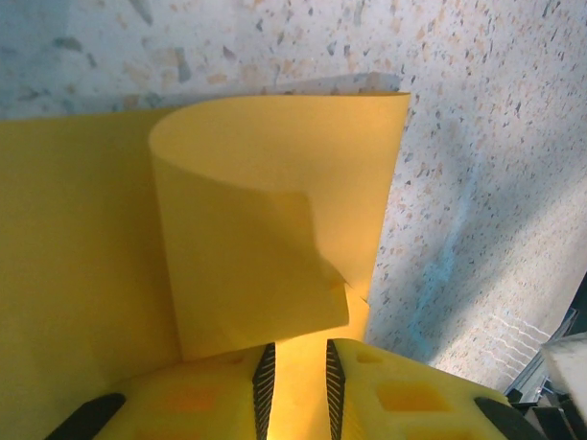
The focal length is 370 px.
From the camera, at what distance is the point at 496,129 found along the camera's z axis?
13.3cm

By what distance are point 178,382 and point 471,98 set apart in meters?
0.11

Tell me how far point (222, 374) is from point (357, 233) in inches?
1.79

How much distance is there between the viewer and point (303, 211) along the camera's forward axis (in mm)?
77

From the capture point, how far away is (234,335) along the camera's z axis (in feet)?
0.25

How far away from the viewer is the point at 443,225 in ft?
0.44

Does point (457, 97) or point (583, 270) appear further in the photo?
point (583, 270)

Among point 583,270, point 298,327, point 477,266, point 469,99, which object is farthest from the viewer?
point 583,270

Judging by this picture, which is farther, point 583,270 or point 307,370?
point 583,270

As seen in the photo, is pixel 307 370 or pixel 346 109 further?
pixel 307 370

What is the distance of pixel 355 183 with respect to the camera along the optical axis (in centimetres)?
8.5

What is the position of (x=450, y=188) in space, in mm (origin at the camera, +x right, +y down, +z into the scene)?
(53, -11, 126)

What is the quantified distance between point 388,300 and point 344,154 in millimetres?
67

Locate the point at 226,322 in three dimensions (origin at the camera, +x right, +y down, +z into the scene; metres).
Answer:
(-0.013, 0.020, 0.074)

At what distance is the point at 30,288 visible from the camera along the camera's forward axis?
0.162ft

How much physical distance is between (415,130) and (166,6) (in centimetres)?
7.1

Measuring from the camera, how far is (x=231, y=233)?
6.8 centimetres

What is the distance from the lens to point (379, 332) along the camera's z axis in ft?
0.43

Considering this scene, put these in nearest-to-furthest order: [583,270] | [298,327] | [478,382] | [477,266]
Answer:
1. [298,327]
2. [477,266]
3. [478,382]
4. [583,270]

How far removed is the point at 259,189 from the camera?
68mm

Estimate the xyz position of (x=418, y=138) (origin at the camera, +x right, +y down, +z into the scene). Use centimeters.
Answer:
(3.4, -2.2, 10.2)

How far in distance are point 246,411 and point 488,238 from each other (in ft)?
0.49

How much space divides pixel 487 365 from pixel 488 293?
0.354 ft
